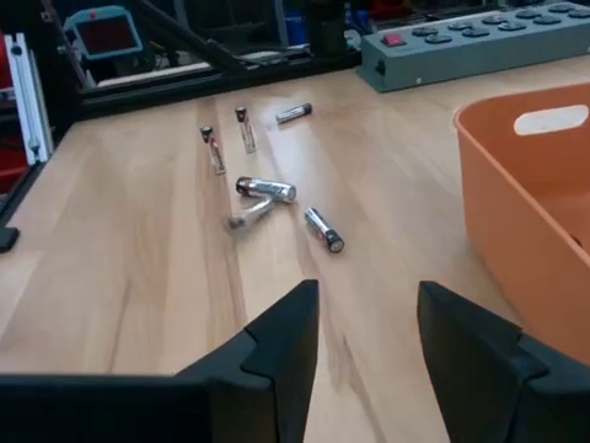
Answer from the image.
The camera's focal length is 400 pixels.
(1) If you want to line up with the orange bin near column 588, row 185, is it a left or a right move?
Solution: right
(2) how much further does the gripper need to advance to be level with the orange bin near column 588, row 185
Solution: 15.7 cm
